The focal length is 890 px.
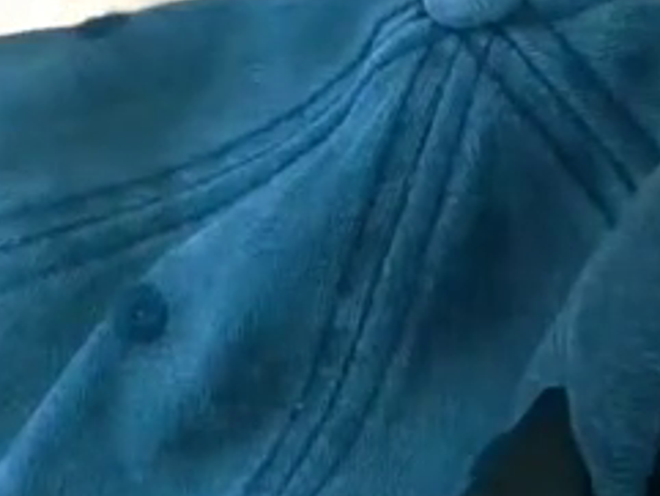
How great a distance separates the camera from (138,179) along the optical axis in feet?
0.499

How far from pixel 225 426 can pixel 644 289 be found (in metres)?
0.074

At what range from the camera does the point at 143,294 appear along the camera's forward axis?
0.489 feet

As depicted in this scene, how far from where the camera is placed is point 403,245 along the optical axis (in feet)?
0.417

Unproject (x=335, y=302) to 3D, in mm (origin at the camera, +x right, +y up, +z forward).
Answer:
(1, -8, 131)

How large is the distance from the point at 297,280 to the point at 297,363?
1.2cm

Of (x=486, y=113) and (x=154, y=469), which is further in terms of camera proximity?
(x=154, y=469)

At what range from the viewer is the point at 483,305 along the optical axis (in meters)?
0.123

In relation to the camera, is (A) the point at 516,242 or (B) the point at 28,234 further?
(B) the point at 28,234

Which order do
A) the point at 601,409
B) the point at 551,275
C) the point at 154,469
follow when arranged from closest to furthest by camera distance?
1. the point at 601,409
2. the point at 551,275
3. the point at 154,469

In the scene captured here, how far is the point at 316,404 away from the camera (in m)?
0.132

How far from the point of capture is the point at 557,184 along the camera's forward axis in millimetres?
120

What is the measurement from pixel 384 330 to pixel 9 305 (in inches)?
2.60

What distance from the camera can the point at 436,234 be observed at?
125 millimetres

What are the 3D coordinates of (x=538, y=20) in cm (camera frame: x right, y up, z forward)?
(2.9, 3.2, 12.2)

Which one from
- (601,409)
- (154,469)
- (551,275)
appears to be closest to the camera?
(601,409)

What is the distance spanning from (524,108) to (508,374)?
0.037 metres

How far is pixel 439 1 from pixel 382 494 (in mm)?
70

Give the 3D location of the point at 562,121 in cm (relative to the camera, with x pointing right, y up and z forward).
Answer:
(3.2, 1.7, 11.9)

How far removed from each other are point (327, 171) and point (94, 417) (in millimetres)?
54

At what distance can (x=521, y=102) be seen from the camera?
12.2 cm

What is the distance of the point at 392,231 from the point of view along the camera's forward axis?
0.420 ft

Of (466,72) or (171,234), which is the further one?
(171,234)
